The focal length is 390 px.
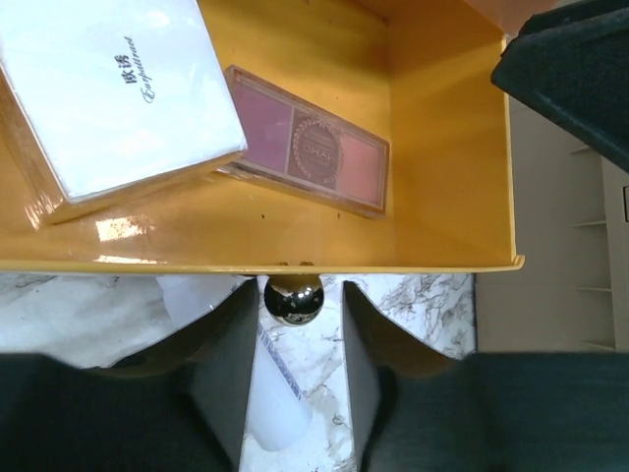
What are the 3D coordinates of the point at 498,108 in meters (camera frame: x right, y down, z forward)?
(0.091, -0.066, 0.192)

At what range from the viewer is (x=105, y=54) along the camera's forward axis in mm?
98

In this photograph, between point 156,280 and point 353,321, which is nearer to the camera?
point 353,321

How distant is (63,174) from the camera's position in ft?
0.295

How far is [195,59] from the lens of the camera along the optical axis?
0.114m

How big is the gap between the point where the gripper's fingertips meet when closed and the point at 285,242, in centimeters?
4.4

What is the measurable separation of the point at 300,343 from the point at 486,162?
198 millimetres

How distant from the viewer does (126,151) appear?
0.326ft

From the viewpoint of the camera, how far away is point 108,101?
98mm

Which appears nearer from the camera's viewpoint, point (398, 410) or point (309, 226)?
point (398, 410)

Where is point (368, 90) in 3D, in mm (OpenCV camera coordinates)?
(31, -91, 234)

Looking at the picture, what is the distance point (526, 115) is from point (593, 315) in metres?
0.224

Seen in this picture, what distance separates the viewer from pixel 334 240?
208mm

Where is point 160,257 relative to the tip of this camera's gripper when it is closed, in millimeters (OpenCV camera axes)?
(-55, -12, 1)

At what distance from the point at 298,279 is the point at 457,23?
0.172 meters

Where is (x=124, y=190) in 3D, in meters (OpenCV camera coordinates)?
(-0.052, -0.014, 0.103)

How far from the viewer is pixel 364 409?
99 mm

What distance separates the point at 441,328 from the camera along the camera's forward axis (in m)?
0.441

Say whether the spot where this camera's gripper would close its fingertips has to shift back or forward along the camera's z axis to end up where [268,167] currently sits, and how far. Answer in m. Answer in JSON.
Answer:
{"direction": "forward", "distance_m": 0.027}

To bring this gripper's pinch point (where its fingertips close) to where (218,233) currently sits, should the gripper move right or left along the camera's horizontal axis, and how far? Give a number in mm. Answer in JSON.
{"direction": "left", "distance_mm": 36}

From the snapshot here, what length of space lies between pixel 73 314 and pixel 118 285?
0.028 m

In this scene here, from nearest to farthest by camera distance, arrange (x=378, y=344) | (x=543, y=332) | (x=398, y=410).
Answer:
(x=398, y=410) < (x=378, y=344) < (x=543, y=332)

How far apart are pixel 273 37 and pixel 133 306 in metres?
0.174

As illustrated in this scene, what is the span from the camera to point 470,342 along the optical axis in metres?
0.477

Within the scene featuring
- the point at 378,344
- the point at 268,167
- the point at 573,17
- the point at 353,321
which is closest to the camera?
the point at 378,344

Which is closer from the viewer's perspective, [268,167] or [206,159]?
[206,159]

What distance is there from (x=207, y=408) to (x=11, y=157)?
0.104 meters
